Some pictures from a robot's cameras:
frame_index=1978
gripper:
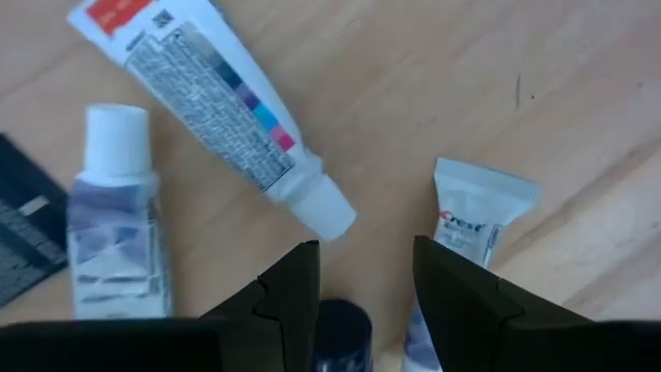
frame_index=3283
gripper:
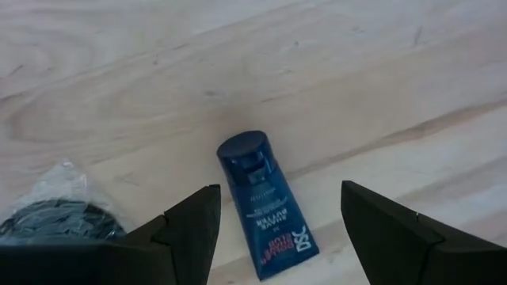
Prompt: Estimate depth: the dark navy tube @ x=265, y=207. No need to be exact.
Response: about 0.15 m

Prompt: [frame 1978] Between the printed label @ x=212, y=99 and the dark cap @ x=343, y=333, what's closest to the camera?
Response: the printed label

